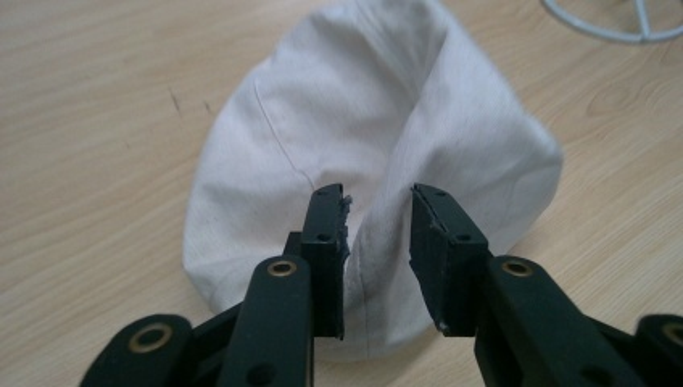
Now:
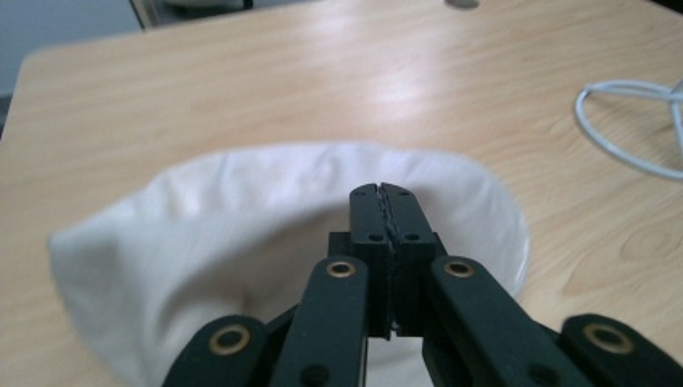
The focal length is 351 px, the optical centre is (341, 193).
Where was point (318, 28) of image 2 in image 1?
out of view
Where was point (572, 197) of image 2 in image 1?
[542, 69]
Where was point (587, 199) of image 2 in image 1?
[555, 69]
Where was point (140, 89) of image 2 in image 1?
[95, 20]
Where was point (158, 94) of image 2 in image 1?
[116, 22]
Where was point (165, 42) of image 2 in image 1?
out of view
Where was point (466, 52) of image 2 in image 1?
out of view
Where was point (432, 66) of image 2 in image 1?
out of view
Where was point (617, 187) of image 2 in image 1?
[582, 56]
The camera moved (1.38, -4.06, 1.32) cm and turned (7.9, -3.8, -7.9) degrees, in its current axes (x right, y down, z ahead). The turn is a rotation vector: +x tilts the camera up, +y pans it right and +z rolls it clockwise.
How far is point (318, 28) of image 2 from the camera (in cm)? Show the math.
In image 1: out of view, so can't triangulate
Depth by eye ~ 43.8 cm
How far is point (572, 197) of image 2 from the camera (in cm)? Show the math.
In image 1: (542, 69)
Lens distortion: small
With the camera's turn undone = (542, 69) rotated by (-7.9, 3.8, 7.9) degrees = (579, 147)
Parallax in y = 147 - 197 = -50 px
Pixels from centre = 147 - 193 = -46 px
Depth = (focal length * move down - pixels from centre * move ahead) / parallax = (351 * (-4.06) - (-46) * 1.32) / (-50) = (-1425.06 - (-60.72)) / (-50) = -1364.34 / (-50) = 27.3 cm
